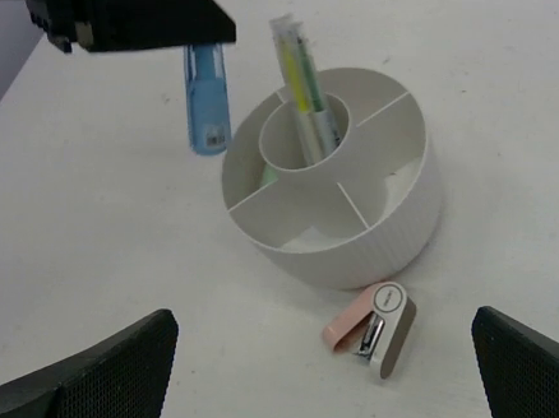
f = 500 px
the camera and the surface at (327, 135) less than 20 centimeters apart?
no

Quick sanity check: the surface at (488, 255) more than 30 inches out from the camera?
no

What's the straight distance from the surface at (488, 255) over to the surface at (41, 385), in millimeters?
~323 millimeters

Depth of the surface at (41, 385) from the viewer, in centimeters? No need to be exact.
~9 centimeters

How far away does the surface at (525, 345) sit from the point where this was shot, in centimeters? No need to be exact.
~11 centimeters

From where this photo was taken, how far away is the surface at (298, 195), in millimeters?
~330 millimeters

